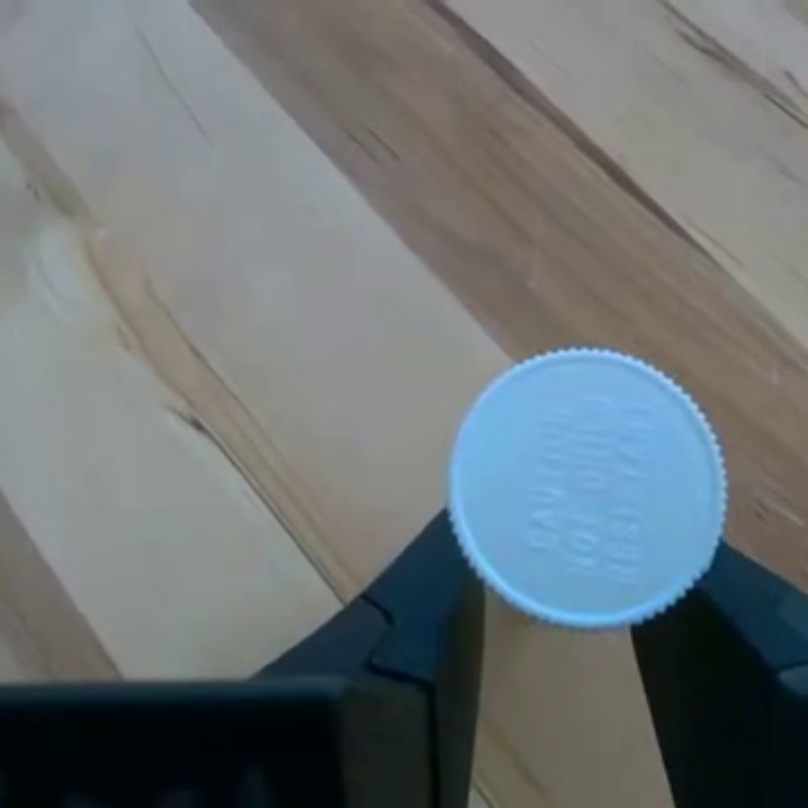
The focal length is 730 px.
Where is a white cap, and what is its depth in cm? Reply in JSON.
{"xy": [589, 467], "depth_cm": 6.7}
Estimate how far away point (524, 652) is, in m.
0.123
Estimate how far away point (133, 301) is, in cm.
14.1
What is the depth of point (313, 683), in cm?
3.6
